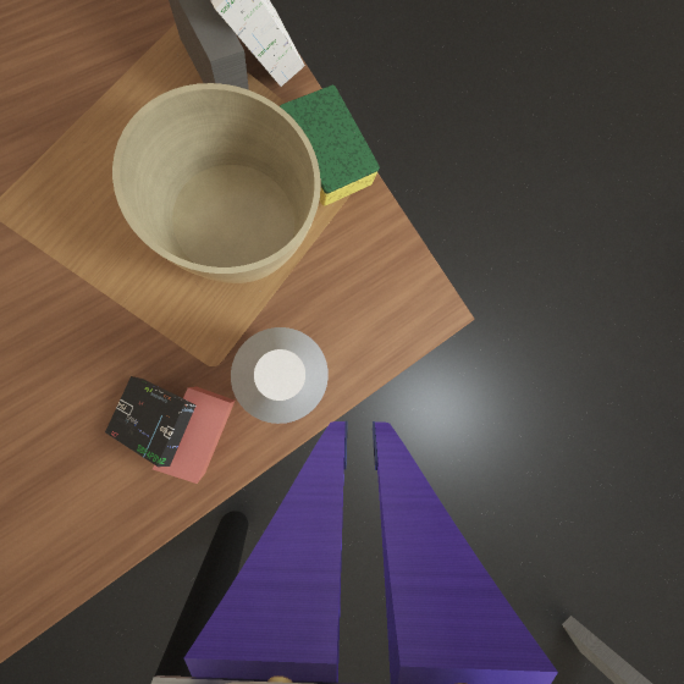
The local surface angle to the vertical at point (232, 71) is 0°.
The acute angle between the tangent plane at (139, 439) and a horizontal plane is 33°.
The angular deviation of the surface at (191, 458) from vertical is 90°.
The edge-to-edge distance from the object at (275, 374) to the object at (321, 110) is 15 centimetres.
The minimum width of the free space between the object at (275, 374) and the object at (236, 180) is 5 centimetres.
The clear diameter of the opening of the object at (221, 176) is 15 centimetres.
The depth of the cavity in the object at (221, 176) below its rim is 8 centimetres.
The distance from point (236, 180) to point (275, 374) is 25 centimetres.
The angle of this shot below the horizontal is 79°.
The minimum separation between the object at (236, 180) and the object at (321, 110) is 2 centimetres.
